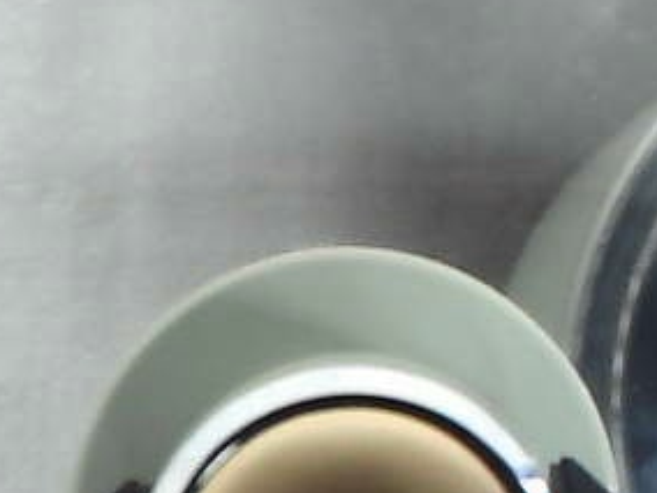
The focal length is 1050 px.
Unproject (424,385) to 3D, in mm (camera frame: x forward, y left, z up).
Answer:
(95, -9, -13)

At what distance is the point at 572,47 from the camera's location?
1.352 feet

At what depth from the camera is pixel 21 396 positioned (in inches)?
15.89

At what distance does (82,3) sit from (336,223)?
137 millimetres

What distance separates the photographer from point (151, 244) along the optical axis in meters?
0.41

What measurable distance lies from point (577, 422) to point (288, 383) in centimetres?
4.4

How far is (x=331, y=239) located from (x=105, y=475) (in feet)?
0.95

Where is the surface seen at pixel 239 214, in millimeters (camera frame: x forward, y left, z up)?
(410, 35, 13)

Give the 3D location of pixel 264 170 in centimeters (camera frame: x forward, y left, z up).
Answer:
(41.2, 2.5, 3.0)

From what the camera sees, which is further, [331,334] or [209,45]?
[209,45]

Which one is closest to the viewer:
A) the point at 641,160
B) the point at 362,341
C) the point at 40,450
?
the point at 362,341

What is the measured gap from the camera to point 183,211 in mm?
412

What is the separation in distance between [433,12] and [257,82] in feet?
0.25

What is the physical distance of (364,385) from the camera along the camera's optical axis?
9.4 centimetres

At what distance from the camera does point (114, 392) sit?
0.12 m

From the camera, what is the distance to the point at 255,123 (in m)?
0.41

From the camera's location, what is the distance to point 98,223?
413mm

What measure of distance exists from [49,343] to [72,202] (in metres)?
0.06

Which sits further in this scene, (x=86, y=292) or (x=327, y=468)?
(x=86, y=292)

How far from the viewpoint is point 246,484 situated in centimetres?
9.0

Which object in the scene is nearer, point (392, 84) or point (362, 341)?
point (362, 341)

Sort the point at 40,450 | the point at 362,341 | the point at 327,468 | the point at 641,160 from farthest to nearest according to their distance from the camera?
1. the point at 40,450
2. the point at 641,160
3. the point at 362,341
4. the point at 327,468
